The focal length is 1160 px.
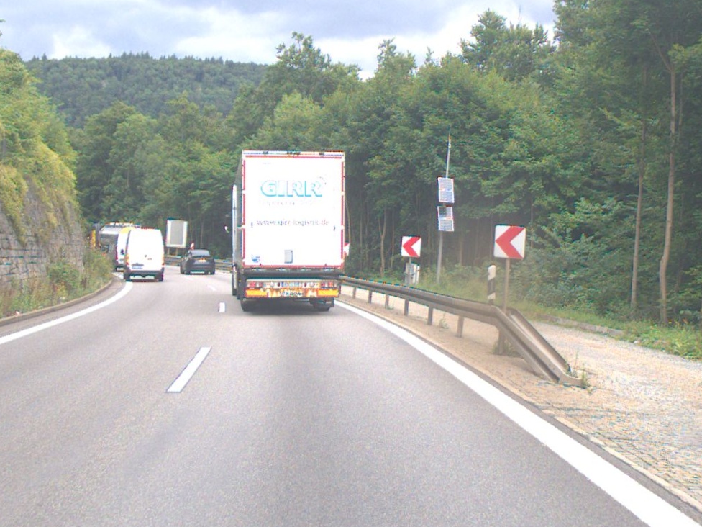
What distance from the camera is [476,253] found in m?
73.0

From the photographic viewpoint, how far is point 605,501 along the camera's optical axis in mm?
7424

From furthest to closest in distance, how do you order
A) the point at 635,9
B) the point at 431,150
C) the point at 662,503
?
the point at 431,150
the point at 635,9
the point at 662,503

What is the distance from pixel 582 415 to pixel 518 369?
4717 mm

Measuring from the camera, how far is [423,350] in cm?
1883

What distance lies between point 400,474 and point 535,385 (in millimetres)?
6310

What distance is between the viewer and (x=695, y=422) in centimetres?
1230

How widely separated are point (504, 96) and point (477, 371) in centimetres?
5628

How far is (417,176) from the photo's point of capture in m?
69.5

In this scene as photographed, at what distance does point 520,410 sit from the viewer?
11863 millimetres

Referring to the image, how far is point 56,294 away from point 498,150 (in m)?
39.6

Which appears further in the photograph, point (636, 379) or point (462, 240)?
point (462, 240)

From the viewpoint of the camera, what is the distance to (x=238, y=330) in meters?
23.6

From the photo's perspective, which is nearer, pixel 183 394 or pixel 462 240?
pixel 183 394

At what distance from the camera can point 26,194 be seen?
123 ft

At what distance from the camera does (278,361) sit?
56.1 ft

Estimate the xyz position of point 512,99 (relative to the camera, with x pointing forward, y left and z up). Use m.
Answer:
(69.95, -9.74, 9.40)

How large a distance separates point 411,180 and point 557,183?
535 inches

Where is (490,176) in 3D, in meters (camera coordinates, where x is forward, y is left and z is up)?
(67.54, -8.12, 4.81)

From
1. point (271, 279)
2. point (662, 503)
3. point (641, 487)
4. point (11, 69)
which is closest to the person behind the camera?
point (662, 503)

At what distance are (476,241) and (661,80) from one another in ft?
107

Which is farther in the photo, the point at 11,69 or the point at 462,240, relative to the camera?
the point at 462,240

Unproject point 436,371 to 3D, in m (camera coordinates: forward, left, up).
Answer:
(15.80, -1.18, -1.39)
